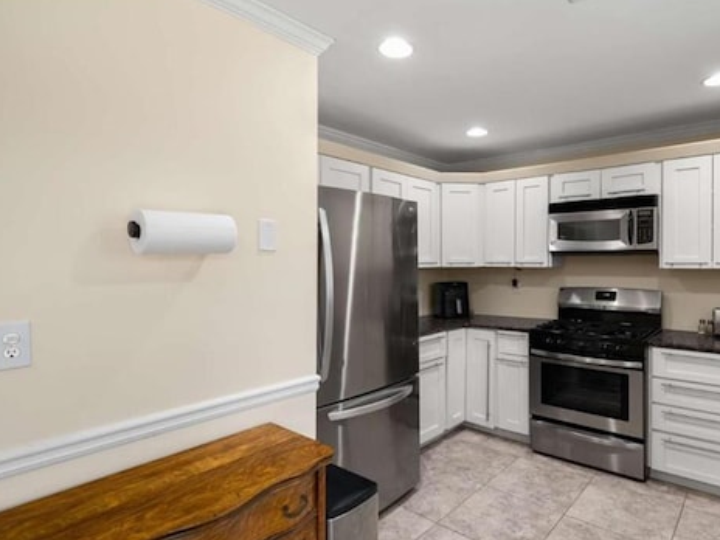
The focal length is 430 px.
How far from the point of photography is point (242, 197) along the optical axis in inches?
69.3

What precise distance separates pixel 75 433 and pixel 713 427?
10.7 feet

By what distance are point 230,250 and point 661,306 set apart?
322cm

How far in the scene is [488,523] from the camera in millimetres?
2401

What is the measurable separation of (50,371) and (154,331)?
28 cm

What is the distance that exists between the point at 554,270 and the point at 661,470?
174 centimetres

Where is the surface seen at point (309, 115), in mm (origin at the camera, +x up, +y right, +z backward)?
(688, -212, -1954)

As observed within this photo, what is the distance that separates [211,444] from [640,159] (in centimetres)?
326

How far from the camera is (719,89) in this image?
2327 mm

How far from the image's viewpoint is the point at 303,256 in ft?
6.42

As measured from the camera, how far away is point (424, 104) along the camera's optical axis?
2.82 m

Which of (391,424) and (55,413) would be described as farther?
(391,424)

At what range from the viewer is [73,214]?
1.39 m

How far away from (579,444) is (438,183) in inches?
94.0

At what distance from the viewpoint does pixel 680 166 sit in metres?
2.80

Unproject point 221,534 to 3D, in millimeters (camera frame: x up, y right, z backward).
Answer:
(-699, -358, -1206)

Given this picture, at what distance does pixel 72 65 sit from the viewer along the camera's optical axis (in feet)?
4.54

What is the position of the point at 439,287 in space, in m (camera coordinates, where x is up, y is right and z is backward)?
(-0.17, 0.81, -4.19)

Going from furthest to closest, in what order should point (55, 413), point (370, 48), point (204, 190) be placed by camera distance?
point (370, 48), point (204, 190), point (55, 413)

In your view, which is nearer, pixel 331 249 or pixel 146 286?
pixel 146 286

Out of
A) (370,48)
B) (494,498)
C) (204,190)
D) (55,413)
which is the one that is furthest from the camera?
(494,498)

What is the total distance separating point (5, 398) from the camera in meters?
1.30

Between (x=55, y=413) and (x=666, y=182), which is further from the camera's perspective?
(x=666, y=182)
